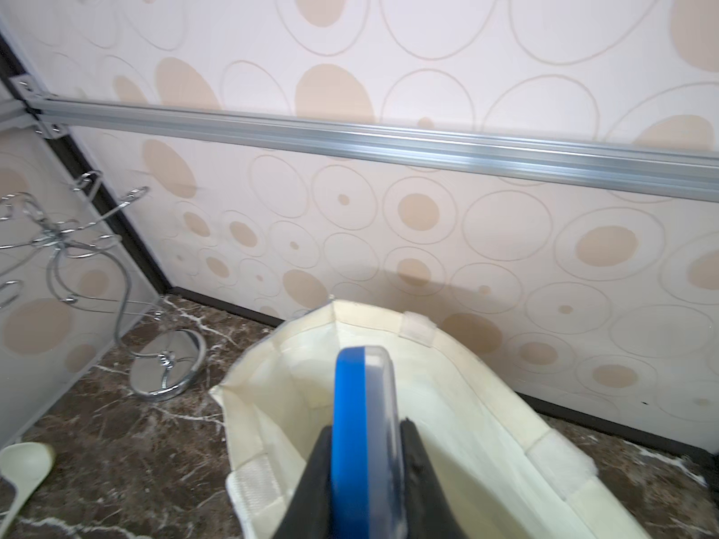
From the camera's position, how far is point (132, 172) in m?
0.584

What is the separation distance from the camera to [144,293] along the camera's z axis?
0.793m

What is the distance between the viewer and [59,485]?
1.649 feet

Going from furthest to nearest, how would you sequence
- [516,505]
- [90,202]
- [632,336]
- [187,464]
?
[90,202]
[187,464]
[632,336]
[516,505]

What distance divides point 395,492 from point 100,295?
2.828ft

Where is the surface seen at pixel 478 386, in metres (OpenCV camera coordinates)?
(0.116, 0.106, 0.290)

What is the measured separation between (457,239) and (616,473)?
1.409 feet

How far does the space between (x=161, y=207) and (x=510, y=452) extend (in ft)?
2.294

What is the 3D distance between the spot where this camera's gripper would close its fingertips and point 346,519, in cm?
3.0

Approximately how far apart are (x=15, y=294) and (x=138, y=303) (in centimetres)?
22.2

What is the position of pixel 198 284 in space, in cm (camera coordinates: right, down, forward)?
(-41.1, 3.7, 78.0)

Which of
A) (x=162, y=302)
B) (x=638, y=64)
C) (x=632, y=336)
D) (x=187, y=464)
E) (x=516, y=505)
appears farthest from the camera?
(x=162, y=302)

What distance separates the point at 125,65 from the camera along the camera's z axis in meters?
0.430

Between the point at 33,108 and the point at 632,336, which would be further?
the point at 33,108

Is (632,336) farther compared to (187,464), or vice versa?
(187,464)

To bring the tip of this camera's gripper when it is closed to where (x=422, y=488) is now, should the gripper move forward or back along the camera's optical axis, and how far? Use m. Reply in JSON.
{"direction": "back", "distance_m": 0.029}

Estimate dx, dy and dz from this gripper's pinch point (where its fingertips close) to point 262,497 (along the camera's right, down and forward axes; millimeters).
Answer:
(-82, 123, 153)

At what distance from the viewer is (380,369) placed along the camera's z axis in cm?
8.2

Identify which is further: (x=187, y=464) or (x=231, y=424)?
(x=187, y=464)

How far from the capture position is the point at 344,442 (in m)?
0.072

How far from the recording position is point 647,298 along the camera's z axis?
14.48 inches

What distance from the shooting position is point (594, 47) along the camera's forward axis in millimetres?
243

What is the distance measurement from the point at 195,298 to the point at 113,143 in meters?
0.360

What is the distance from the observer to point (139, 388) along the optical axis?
1.933 feet

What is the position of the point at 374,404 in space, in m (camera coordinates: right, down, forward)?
(0.004, 0.032, 0.077)

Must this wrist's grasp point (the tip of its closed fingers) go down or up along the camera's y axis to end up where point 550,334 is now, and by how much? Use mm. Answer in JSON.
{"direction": "down", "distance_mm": 45}

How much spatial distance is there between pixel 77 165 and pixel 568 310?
89.1 centimetres
